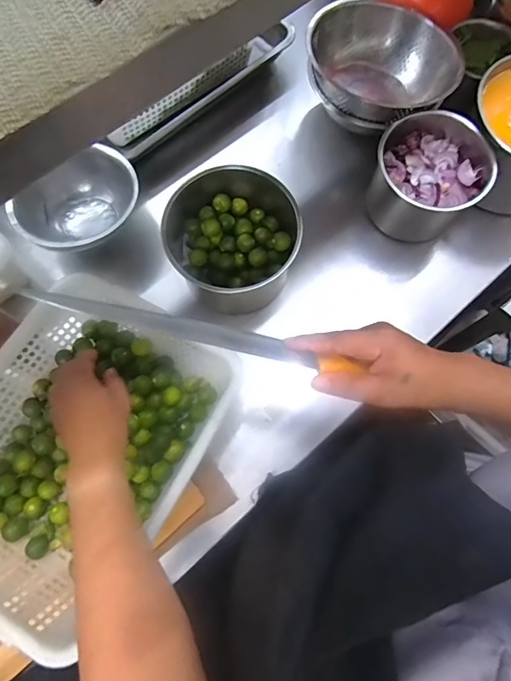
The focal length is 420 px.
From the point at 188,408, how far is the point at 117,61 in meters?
0.409

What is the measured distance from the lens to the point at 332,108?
2.108 feet

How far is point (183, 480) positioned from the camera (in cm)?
45.4

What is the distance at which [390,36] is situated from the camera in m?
0.666

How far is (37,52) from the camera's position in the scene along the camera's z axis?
23.3 centimetres

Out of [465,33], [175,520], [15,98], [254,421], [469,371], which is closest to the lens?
[15,98]

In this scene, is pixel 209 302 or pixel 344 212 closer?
pixel 209 302

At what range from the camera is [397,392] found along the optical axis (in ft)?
1.144

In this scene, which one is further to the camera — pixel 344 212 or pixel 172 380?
pixel 344 212

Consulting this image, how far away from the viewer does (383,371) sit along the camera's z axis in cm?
35.1

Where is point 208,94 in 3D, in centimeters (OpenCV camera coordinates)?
(-7.7, -40.0, 69.4)

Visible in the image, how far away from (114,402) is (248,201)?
34.8cm

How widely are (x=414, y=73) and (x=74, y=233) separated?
597mm

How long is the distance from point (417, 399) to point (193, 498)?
0.325 metres

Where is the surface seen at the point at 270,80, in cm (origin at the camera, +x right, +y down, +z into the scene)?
(2.6, -45.5, 74.4)

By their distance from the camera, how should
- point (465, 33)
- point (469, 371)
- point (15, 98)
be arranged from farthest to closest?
point (465, 33), point (469, 371), point (15, 98)

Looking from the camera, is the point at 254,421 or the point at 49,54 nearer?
the point at 49,54

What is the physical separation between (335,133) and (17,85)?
1.862 feet

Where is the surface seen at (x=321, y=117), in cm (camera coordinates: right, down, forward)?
(10.7, -35.9, 68.4)

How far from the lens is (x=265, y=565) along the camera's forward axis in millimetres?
326

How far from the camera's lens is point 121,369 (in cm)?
54.8

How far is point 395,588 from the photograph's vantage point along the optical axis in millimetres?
234

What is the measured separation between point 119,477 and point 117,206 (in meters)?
0.438
